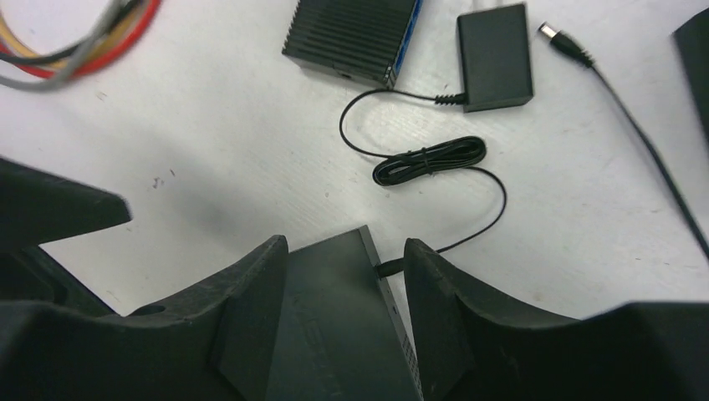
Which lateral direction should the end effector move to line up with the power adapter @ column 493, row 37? right
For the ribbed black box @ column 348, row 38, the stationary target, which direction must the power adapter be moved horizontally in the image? left
